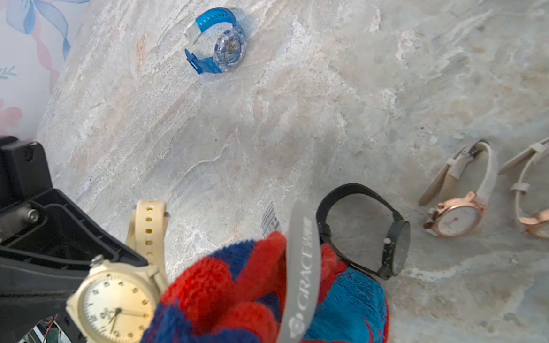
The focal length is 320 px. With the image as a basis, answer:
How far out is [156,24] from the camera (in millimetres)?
467

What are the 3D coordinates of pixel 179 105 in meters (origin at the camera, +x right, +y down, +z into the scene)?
(-0.127, -0.080, 0.408)

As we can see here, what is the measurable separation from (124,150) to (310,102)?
0.866 ft

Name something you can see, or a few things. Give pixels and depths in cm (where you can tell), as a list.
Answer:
- black watch (396, 241): 24.2 cm
- blue watch (220, 44): 35.8 cm
- dial (114, 312): 10.3 cm
- stiff grey label (304, 279)

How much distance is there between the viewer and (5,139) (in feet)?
0.468

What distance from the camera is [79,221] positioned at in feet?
0.467

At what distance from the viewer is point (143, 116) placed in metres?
0.429

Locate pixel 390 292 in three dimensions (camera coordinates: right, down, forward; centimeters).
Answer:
(9.0, 9.2, 27.0)

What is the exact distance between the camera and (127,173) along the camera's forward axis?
41.1cm

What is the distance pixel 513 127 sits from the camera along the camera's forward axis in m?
0.277

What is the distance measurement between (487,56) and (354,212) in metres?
0.148

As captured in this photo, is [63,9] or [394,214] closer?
[394,214]

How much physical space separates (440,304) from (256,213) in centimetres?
16.5

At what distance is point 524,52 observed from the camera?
0.290 m

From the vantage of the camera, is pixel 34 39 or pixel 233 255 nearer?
pixel 233 255

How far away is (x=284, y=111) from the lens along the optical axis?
1.146ft

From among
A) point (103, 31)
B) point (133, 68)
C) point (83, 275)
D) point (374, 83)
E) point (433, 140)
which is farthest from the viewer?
point (103, 31)

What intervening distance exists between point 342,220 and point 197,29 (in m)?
0.300
